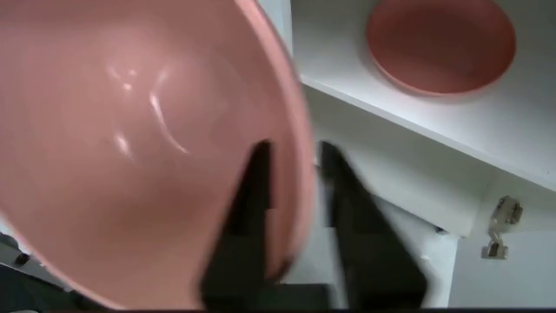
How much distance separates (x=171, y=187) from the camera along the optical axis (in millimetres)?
175

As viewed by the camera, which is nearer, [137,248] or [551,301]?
[137,248]

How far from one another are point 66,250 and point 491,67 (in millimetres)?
396

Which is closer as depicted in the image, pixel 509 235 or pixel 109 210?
pixel 109 210

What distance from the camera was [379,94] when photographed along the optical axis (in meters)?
0.33

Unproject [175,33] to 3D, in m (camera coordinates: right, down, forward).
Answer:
(-0.056, -0.069, 0.154)

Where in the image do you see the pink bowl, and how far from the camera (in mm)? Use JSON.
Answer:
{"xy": [130, 130], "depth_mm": 172}

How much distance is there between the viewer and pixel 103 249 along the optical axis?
150mm

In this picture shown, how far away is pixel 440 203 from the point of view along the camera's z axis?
531mm

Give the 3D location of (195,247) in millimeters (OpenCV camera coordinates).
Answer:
(-46, 50, 159)

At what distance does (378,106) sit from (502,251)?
0.31 metres

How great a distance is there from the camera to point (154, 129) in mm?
174

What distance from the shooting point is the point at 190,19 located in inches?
5.66

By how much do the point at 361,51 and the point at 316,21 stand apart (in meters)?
0.07

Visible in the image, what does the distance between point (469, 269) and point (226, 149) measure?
0.52 metres

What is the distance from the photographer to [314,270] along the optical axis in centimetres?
64.3

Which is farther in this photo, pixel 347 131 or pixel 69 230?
pixel 347 131

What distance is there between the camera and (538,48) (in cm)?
31.7
